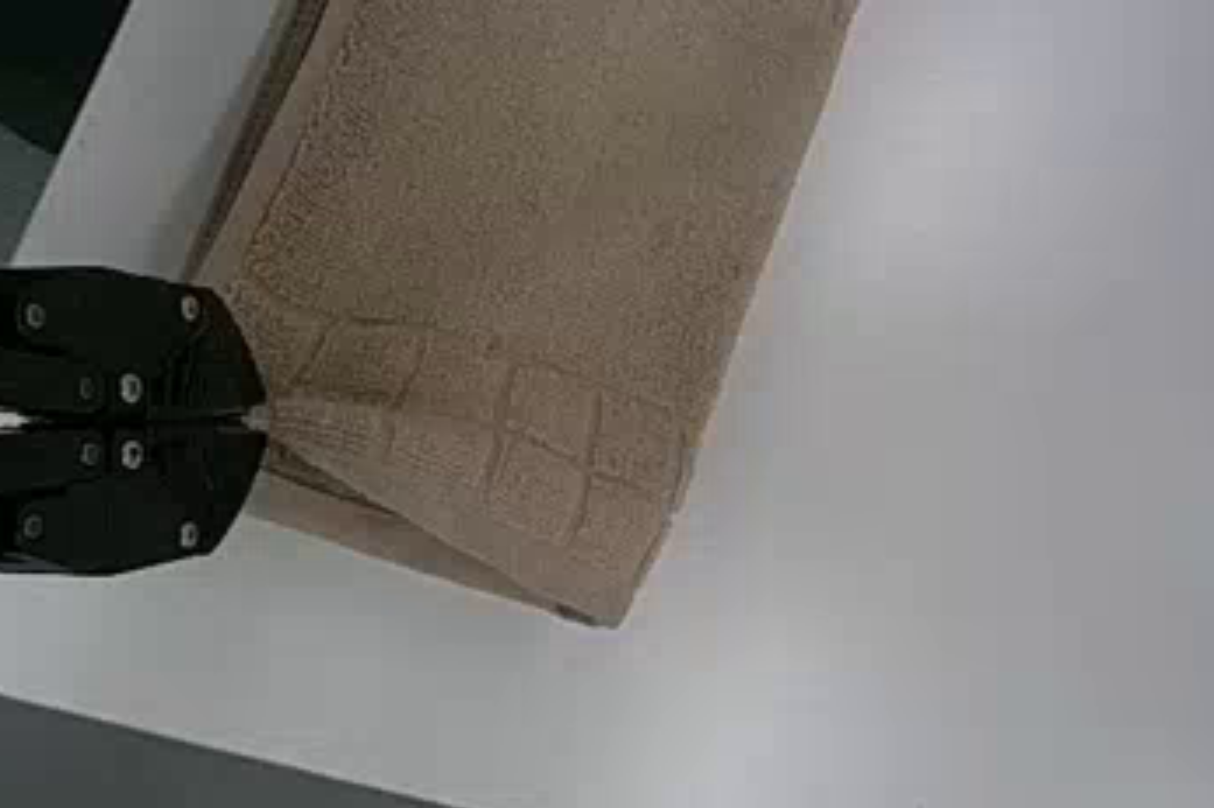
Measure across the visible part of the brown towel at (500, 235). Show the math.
Actual span ≈ 16.3 cm
Edge pixels: (259, 149), (740, 322)
Apparent span = √((740 − 259)² + (322 − 149)²) = 511 px
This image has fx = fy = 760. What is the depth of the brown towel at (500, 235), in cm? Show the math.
Depth = focal length × actual span / apparent span = 760 × 16.3 / 511 = 24.2 cm
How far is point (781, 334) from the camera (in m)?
0.276
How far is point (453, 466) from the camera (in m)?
0.222
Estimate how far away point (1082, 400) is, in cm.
32.3
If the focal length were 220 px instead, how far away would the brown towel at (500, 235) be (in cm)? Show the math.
Depth = focal length × actual span / apparent span = 220 × 16.3 / 511 = 7.0 cm
